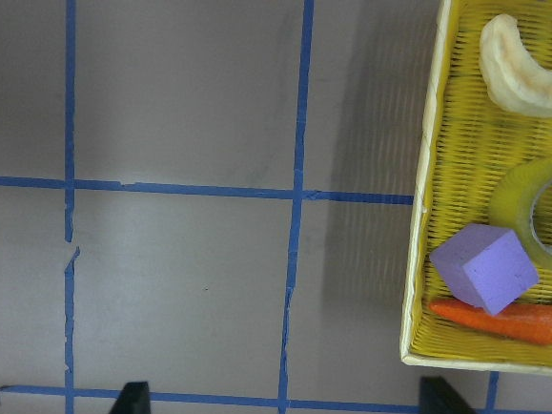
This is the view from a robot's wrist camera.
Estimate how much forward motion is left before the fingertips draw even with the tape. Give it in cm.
For the fingertips to be even with the tape, the arm must advance 27.6 centimeters.
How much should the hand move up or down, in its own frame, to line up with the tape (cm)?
According to the wrist camera, the tape sits relative to the claw's center line at 6.1 centimeters up.
